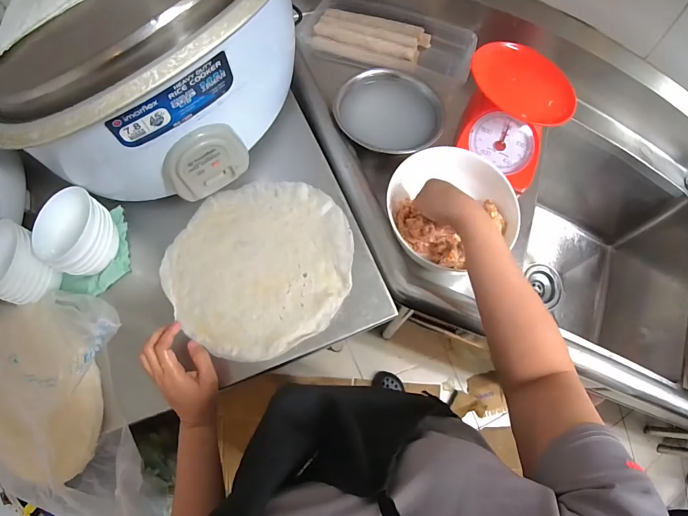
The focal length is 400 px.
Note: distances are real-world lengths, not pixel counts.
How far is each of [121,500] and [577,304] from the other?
106.8cm

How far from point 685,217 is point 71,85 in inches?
43.24

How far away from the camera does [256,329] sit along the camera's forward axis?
48.9 cm

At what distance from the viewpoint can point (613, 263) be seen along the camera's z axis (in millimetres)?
913

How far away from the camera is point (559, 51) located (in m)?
0.673

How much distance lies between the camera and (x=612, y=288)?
2.898 ft

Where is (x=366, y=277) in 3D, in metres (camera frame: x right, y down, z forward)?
(0.029, 0.026, 0.510)

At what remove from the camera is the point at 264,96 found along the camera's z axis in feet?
1.599

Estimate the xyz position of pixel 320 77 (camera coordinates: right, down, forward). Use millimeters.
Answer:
(-41, -334, 676)

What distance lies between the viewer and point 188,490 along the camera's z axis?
37.6 cm

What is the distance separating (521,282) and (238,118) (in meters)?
0.367

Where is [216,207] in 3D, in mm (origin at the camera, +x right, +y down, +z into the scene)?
(-179, -73, 539)

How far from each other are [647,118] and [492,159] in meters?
0.446

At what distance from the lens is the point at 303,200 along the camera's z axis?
1.776ft

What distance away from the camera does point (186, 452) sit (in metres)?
0.403

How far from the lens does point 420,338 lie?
129.7 centimetres

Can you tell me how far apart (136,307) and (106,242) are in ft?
0.509
